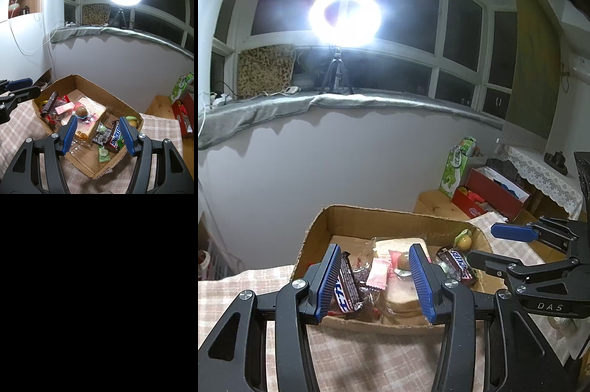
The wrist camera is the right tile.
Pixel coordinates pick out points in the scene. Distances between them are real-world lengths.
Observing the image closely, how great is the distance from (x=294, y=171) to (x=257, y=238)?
33.4 cm

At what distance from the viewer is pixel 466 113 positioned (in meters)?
0.82

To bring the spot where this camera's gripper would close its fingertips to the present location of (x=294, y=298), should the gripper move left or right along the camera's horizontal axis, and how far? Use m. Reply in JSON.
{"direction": "left", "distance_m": 0.028}

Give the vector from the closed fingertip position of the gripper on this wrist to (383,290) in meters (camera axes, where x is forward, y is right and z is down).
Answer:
(0.064, 0.003, 0.070)

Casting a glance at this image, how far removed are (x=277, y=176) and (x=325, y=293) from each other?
582 millimetres

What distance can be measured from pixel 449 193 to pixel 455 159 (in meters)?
0.18

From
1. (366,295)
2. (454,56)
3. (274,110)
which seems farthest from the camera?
(454,56)

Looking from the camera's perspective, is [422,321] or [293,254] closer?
[422,321]

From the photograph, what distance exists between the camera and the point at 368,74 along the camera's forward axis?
3.783 ft

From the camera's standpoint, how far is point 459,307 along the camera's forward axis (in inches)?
2.49

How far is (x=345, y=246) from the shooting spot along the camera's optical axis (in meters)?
0.29

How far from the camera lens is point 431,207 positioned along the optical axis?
874 mm

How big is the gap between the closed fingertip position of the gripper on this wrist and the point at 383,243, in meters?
0.13

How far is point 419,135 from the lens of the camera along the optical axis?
0.74 meters

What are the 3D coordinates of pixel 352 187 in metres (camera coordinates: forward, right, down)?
(0.708, -0.161, -0.033)

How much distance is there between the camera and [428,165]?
86.5 centimetres

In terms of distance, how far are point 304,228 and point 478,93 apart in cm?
215.4

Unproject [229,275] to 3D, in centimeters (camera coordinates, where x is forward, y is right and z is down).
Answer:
(54.0, -74.1, 36.3)

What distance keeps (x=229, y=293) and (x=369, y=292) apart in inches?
8.38

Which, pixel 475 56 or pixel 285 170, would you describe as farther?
pixel 475 56

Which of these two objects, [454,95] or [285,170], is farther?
[454,95]

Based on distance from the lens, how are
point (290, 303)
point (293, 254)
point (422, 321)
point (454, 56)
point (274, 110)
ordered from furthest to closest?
point (454, 56) > point (293, 254) > point (274, 110) > point (422, 321) > point (290, 303)

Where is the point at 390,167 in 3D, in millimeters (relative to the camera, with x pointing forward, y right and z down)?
(754, -16, -115)

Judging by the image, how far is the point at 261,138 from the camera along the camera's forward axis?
43.7cm

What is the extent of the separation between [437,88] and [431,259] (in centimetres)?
167.9

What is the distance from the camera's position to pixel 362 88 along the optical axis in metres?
1.20

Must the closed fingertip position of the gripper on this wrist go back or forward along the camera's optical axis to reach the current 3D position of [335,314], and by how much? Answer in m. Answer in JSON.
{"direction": "forward", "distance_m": 0.035}
